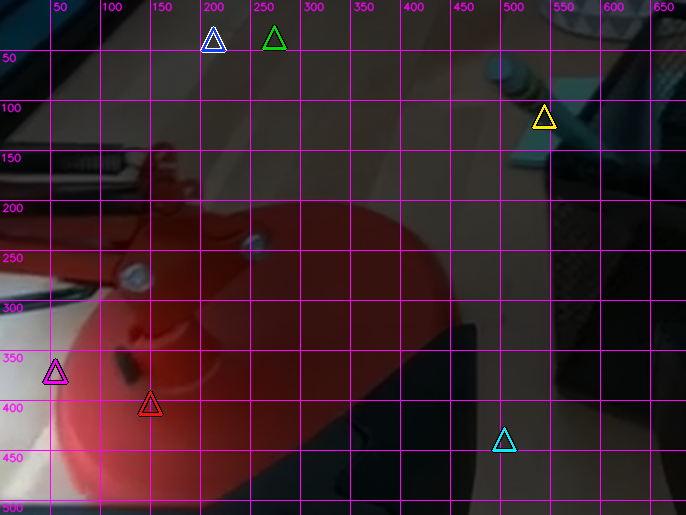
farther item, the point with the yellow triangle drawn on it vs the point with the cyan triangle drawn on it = the point with the cyan triangle drawn on it
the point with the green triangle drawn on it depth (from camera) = 498 mm
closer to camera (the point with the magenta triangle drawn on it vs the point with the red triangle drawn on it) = the point with the red triangle drawn on it
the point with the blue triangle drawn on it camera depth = 513 mm
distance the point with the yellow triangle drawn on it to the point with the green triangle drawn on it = 367 mm
